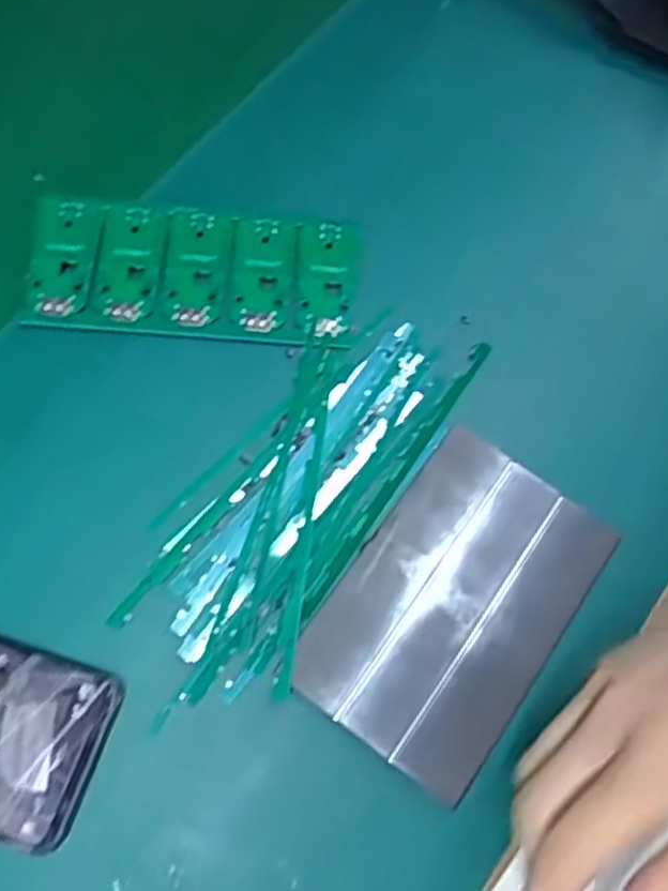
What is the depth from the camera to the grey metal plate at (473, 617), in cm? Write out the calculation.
Edges: (544, 483), (362, 743)
Physical size across the line of sight ≈ 14.9 cm
Apparent size = √((544 - 362)² + (743 - 483)²) = 317 px
Focal length ≈ 760 px
Depth = focal length × physical size / apparent size = 760 × 14.9 / 317 = 35.7 cm
